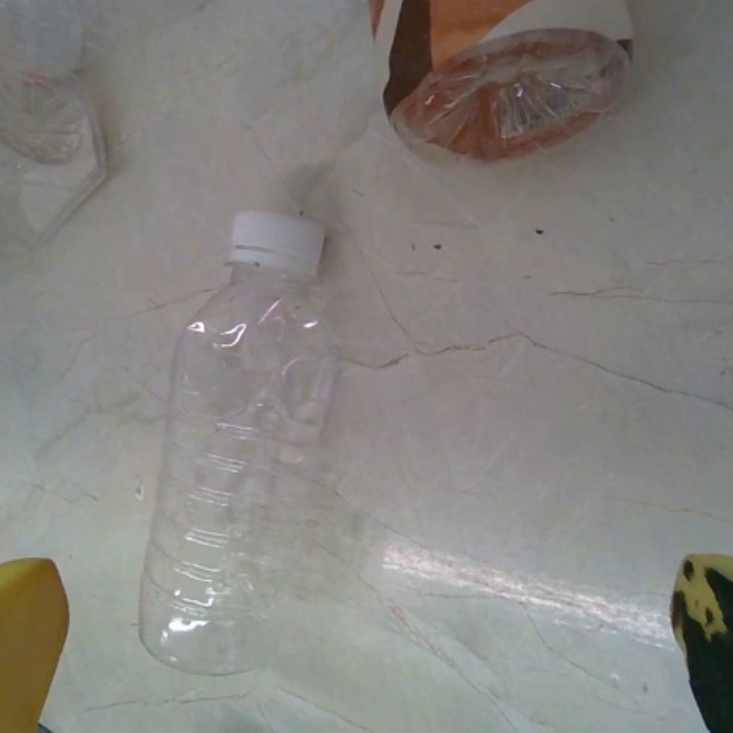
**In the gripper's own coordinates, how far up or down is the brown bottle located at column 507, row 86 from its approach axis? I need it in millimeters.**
65 mm up

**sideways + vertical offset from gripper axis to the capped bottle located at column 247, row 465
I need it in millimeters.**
47 mm left, 79 mm down

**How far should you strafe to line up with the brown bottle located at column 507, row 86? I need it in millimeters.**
33 mm right

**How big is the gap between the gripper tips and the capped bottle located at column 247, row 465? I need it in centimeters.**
16.7 cm

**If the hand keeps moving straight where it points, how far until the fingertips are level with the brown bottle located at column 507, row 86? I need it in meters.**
0.090 m

